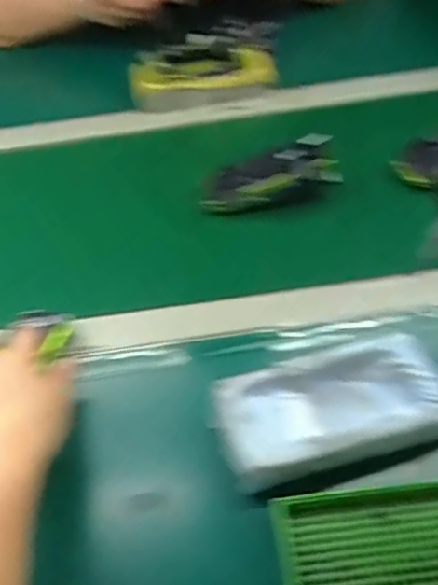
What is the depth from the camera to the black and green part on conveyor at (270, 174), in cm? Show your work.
Opposite edges: (199, 202), (337, 160)
Real size across the line of sight: about 14.9 cm
Size in pixels = sqrt((337 - 199)^2 + (202 - 160)^2) = 144 px
Focal length: about 580 px
Depth = focal length * real size / size in pixels = 580 * 14.9 / 144 = 60.0 cm
